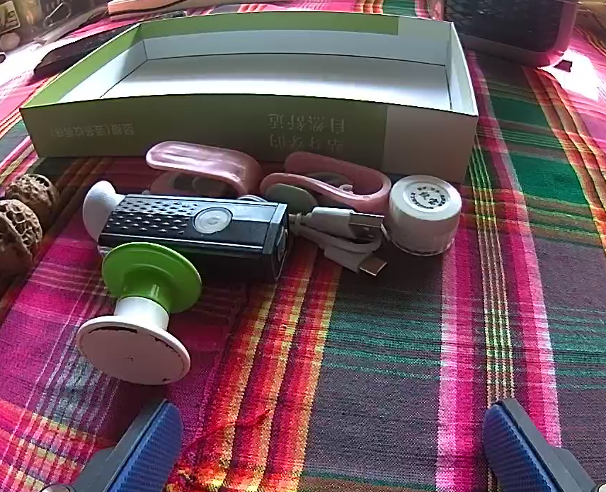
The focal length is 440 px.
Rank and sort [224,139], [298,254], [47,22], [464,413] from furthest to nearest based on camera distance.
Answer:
[47,22]
[224,139]
[298,254]
[464,413]

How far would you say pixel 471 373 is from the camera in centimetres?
12.1

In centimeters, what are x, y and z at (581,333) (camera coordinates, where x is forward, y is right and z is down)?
(12.8, 9.7, 2.8)

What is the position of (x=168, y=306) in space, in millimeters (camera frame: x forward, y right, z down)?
(124, -40, 17)

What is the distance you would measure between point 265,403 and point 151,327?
4.0cm

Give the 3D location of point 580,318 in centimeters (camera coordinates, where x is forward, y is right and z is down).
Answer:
(13.2, 9.9, 2.4)

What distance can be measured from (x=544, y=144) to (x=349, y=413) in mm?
188

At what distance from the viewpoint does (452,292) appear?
0.473 feet

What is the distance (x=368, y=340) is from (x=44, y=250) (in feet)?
0.478

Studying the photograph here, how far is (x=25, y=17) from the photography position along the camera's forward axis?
486mm

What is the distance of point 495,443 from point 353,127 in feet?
0.438

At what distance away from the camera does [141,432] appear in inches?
3.58

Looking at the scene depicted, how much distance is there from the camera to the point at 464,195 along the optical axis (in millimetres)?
181

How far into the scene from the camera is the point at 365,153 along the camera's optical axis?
186 millimetres

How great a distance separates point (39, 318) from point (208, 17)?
0.814 ft

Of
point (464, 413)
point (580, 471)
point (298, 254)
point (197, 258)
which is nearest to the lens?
point (580, 471)

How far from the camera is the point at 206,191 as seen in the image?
0.170 m

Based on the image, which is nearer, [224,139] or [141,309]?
[141,309]

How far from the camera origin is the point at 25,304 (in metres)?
0.150

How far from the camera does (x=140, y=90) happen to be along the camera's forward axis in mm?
278

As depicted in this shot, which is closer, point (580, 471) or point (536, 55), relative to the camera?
point (580, 471)

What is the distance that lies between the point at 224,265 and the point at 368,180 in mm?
65

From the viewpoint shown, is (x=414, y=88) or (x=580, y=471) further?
(x=414, y=88)
